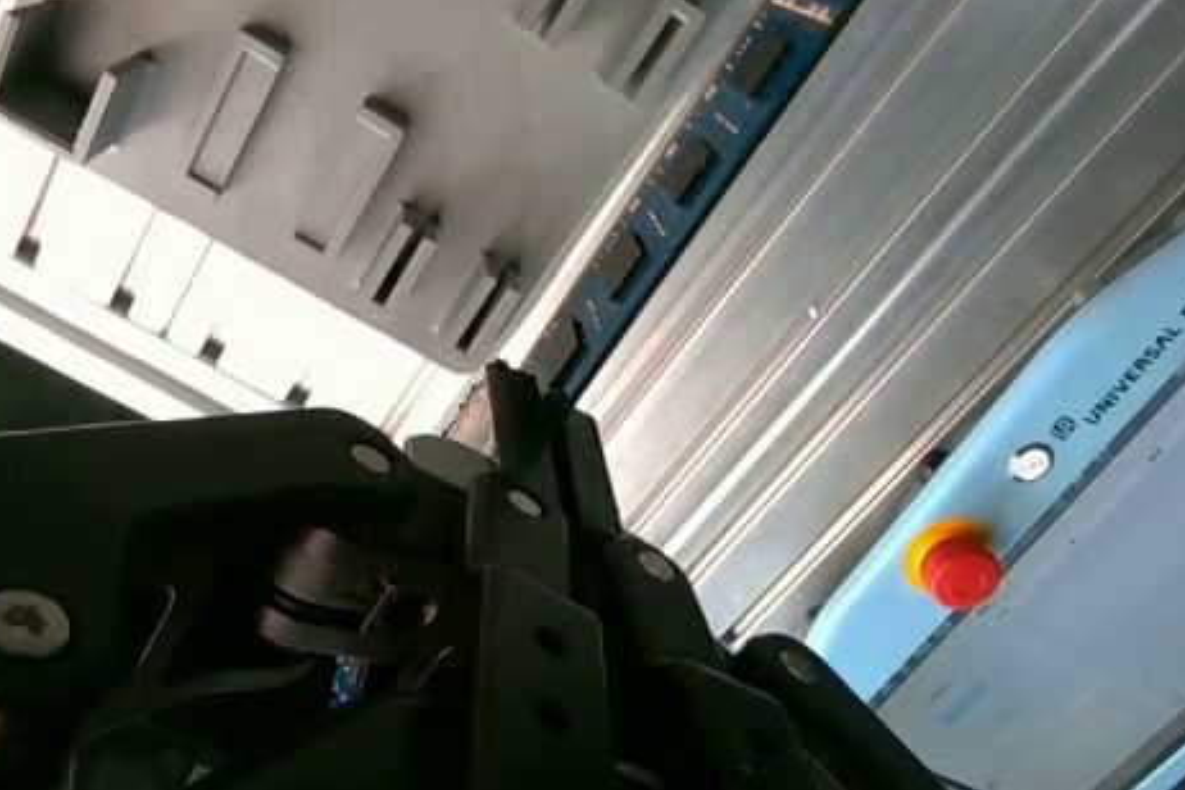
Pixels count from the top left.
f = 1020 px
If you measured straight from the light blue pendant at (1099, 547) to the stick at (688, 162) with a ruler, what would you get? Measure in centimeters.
36.4 centimeters
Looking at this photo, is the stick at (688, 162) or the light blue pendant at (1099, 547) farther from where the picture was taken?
the light blue pendant
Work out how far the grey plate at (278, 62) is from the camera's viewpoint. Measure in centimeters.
34.3 centimeters
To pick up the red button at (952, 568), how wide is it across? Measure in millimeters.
33 millimeters
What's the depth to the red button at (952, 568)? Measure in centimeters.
40.2 centimeters
